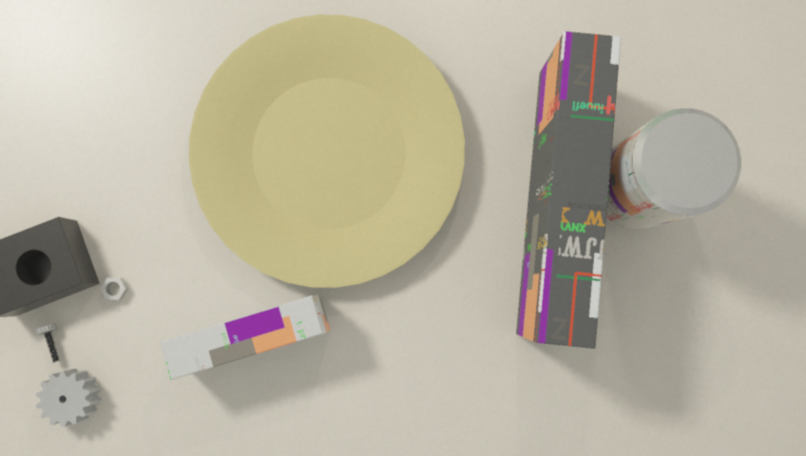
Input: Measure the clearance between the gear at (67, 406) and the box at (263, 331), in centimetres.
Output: 7
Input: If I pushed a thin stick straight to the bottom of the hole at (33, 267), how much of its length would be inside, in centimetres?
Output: 2
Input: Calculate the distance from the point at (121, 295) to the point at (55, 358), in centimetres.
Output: 7
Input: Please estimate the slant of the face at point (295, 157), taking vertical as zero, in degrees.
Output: 90
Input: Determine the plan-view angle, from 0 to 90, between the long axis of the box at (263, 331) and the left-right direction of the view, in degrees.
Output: 17
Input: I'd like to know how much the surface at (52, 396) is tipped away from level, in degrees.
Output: 0
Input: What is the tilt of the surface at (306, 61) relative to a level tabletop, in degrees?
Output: 22
